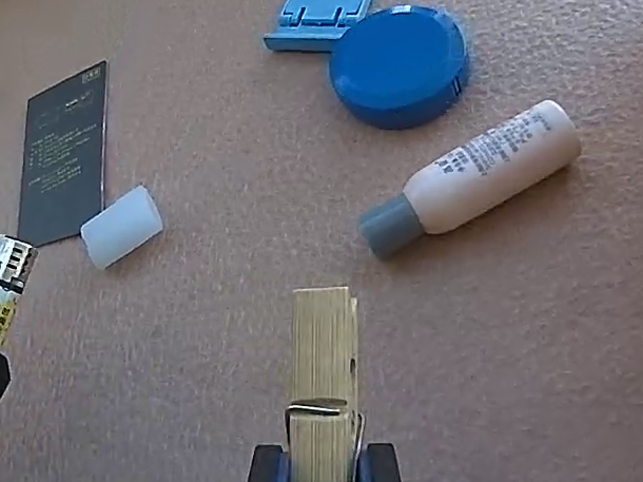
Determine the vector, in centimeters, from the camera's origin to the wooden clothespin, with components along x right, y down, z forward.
(0.1, 2.3, 11.7)
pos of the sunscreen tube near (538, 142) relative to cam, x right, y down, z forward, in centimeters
(6.2, -4.4, 17.7)
